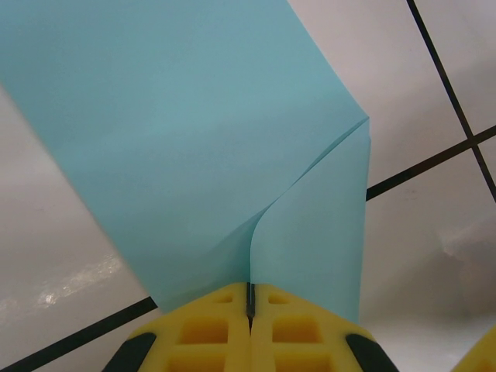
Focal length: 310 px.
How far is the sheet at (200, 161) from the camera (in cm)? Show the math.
Physical size ≈ 10.4 cm
Edge pixels: (56, 161), (368, 161)
Apparent size = 368 - 56 = 312 px
Distance = focal length × physical size / apparent size = 310 × 10.4 / 312 = 10.3 cm
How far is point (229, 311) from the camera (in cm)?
7.3
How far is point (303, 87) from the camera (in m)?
0.111
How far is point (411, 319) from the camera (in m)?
0.111
